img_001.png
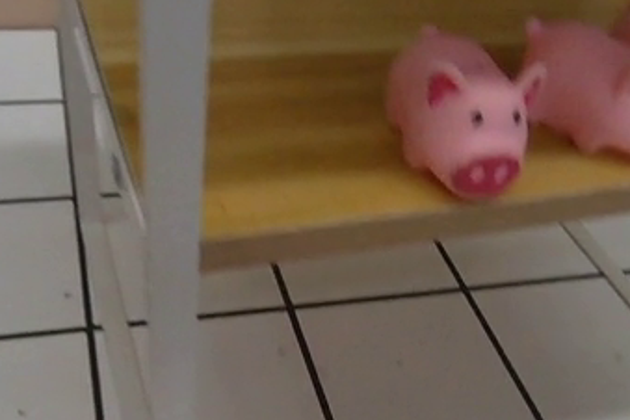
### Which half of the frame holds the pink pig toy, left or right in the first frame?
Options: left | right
right

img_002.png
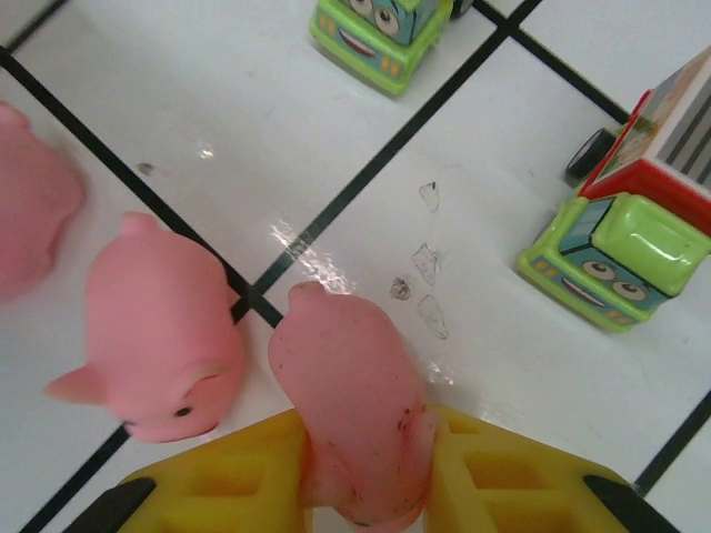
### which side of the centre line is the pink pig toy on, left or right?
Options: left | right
left

